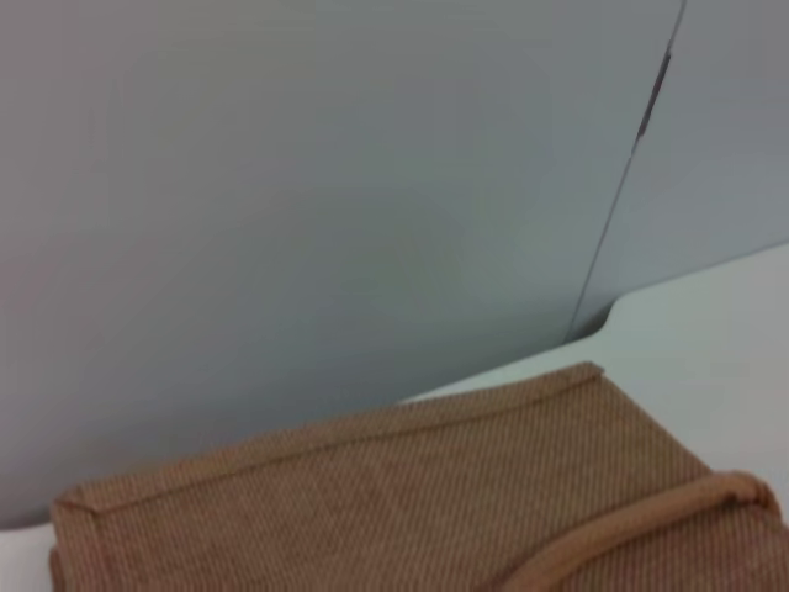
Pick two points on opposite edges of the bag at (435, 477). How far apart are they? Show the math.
True span ≈ 25.1 cm
Edge pixels: (117, 477), (755, 477)
Span in pixels = 755 − 117 = 638 px
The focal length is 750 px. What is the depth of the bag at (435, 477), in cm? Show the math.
Depth = focal length × true span ÷ span in pixels = 750 × 25.1 ÷ 638 = 29.5 cm
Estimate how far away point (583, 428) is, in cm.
34.0
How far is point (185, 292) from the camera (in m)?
0.295
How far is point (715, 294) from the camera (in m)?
0.489
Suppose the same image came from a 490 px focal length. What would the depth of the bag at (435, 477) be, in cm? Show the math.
Depth = focal length × true span ÷ span in pixels = 490 × 25.1 ÷ 638 = 19.3 cm
